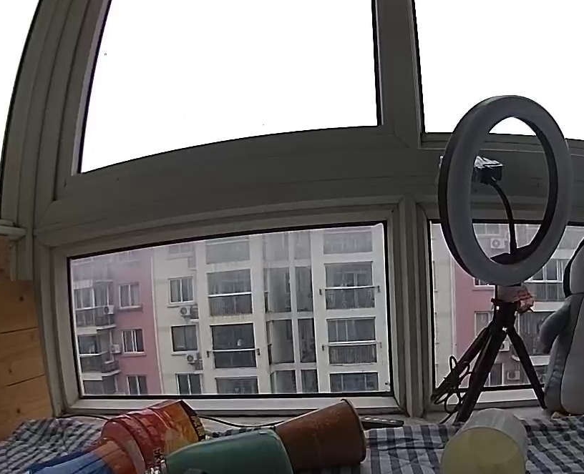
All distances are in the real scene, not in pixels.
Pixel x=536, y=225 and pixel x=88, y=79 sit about 90 centimeters from each other.
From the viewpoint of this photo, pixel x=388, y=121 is 68 centimeters away.
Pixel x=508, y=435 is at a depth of 29 centimeters.
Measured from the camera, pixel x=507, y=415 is 36 centimeters away.
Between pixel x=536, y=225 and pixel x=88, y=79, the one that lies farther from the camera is pixel x=88, y=79.
